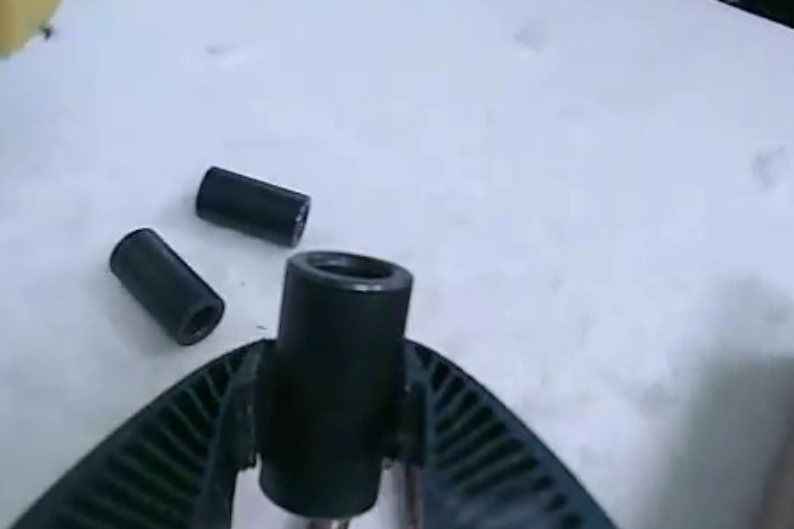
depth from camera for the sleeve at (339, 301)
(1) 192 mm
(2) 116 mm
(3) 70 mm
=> (2) 116 mm
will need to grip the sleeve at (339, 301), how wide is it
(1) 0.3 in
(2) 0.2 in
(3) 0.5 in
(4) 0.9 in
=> (4) 0.9 in
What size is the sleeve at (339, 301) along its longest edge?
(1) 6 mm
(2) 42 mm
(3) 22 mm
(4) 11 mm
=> (2) 42 mm
